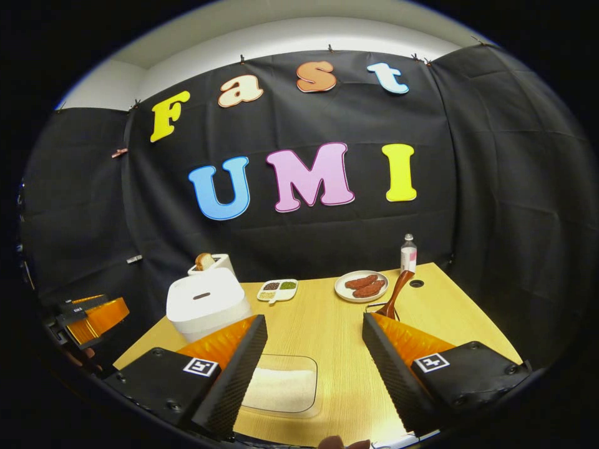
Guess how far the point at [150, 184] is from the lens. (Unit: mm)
839 millimetres.
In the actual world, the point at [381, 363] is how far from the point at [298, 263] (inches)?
They're about 35 inches apart.
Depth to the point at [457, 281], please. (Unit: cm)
Estimated at 83 centimetres.
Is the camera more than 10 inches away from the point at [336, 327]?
Yes.
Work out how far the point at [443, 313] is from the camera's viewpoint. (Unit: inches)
Estimated at 17 inches.
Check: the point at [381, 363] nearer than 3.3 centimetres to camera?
No.
